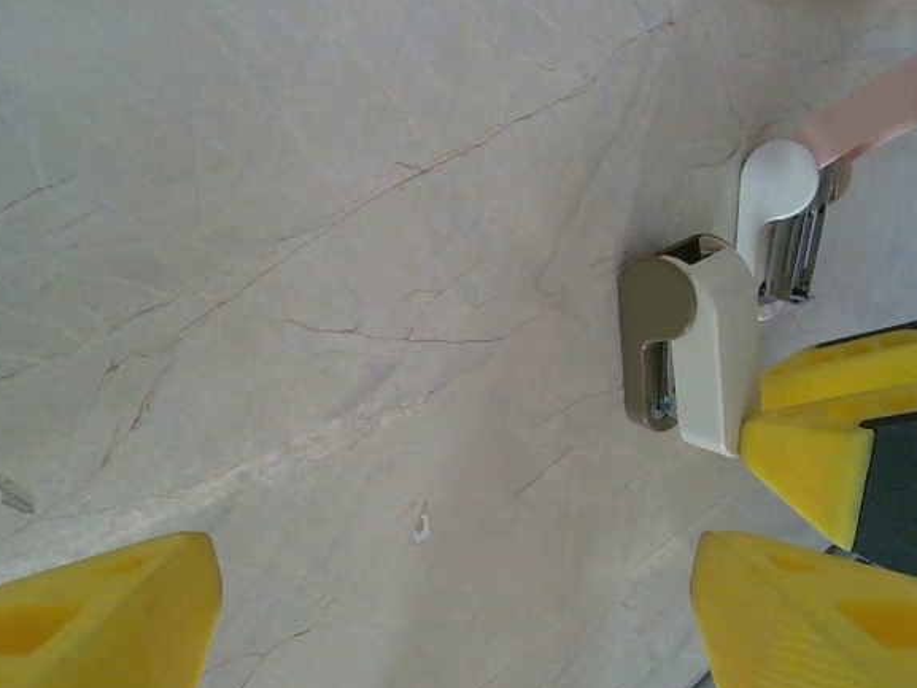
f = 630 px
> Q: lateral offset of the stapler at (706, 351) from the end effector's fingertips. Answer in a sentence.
To be in line with the stapler at (706, 351), the fingertips should slide 7.2 centimeters to the right.
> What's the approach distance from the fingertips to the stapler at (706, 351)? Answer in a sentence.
Ignoring sideways offset, the stapler at (706, 351) is ahead of the fingertips along the gripper's pointing direction by 8.7 centimeters.
